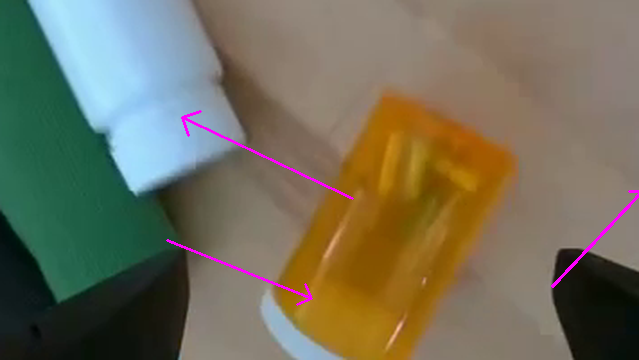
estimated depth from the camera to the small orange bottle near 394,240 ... 151 millimeters
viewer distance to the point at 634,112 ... 158 millimeters
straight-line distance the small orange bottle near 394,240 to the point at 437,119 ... 33 millimeters
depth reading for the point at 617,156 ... 162 millimeters
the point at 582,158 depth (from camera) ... 164 millimeters
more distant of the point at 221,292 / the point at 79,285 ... the point at 221,292
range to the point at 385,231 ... 151 millimeters
